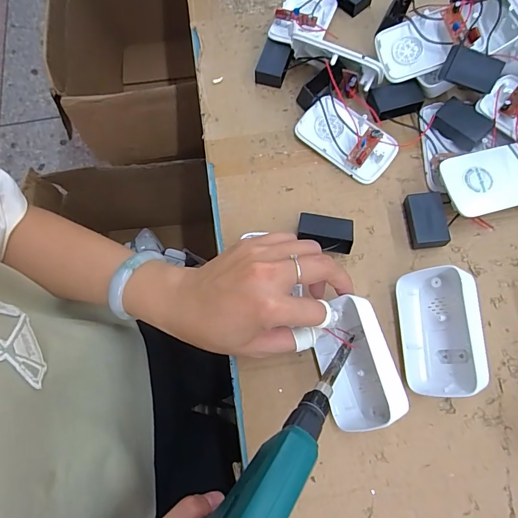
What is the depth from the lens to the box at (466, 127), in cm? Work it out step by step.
Opposite edges: (440, 107), (482, 139)
Real size across the line of sight ~ 5.2 cm
Size in pixels = sqrt((482 - 440)**2 + (139 - 107)**2) = 53 px
Focal length ~ 380 px
Distance = focal length * real size / size in pixels = 380 * 5.2 / 53 = 37.3 cm
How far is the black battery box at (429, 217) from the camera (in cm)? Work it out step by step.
Opposite edges: (420, 193), (431, 248)
Real size across the line of sight ~ 5.1 cm
Size in pixels = sqrt((431 - 420)**2 + (248 - 193)**2) = 56 px
Distance = focal length * real size / size in pixels = 380 * 5.1 / 56 = 34.6 cm
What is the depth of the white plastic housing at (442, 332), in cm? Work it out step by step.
Opposite edges: (433, 266), (450, 398)
Real size across the line of sight ~ 10.7 cm
Size in pixels = sqrt((450 - 433)**2 + (398 - 266)**2) = 133 px
Distance = focal length * real size / size in pixels = 380 * 10.7 / 133 = 30.6 cm
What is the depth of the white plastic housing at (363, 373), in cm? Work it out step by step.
Opposite edges: (334, 298), (377, 429)
Real size across the line of sight ~ 10.8 cm
Size in pixels = sqrt((377 - 334)**2 + (429 - 298)**2) = 138 px
Distance = focal length * real size / size in pixels = 380 * 10.8 / 138 = 29.7 cm
